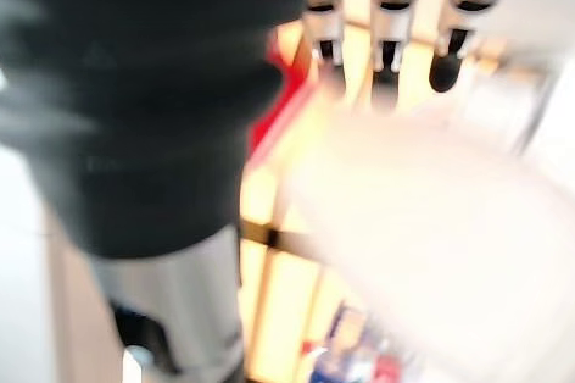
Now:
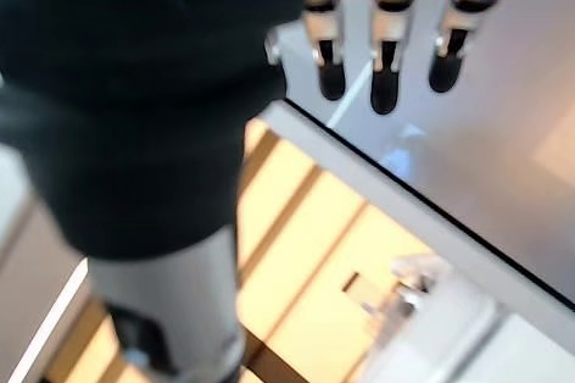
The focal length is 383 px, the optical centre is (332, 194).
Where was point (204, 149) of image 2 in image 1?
on the gripper
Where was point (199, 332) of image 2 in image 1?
on the gripper
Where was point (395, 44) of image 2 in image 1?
on the gripper
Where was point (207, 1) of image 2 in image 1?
on the gripper
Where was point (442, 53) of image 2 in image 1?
on the gripper
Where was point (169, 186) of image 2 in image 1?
on the gripper
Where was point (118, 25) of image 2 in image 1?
on the gripper
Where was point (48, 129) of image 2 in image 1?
on the gripper
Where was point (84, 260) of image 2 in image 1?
on the gripper
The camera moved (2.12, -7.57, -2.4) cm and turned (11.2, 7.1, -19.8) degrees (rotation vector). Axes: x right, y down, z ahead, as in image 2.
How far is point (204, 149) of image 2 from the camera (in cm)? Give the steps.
In image 1: it moves with the camera, so can't triangulate
Estimated depth ≈ 5.9 cm
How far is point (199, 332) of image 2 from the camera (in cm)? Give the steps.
In image 1: it moves with the camera, so can't triangulate
Estimated depth ≈ 8.0 cm
